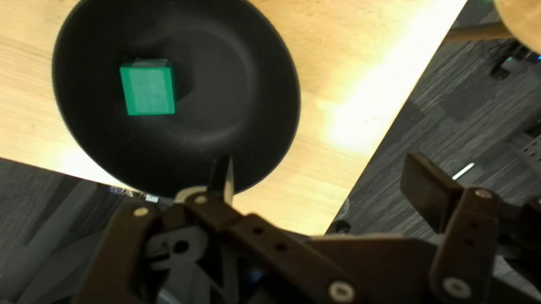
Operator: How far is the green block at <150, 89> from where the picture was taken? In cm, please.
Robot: roughly 25.0 cm
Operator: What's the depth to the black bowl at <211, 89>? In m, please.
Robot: roughly 0.282 m
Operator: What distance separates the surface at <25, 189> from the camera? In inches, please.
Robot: roughly 54.0 in
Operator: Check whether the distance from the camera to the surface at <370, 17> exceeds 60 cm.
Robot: nope
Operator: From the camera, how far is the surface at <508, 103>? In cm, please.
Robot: roughly 130.0 cm
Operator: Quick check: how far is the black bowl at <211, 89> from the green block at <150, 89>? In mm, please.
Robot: roughly 54 mm
